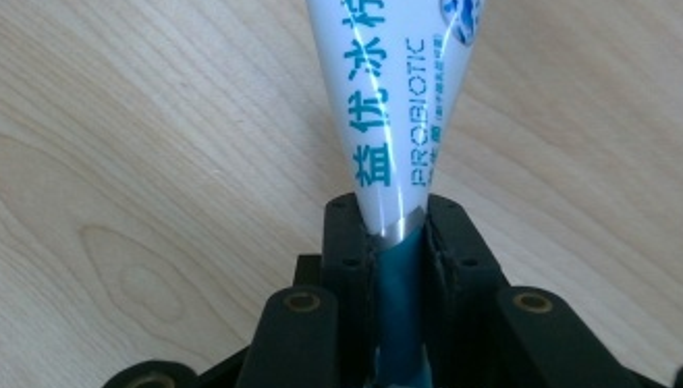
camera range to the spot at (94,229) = 15.4 cm
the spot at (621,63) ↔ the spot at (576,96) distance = 2.3 cm
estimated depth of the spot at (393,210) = 8.4 cm
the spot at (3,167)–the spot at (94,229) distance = 3.8 cm
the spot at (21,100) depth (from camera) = 15.8 cm
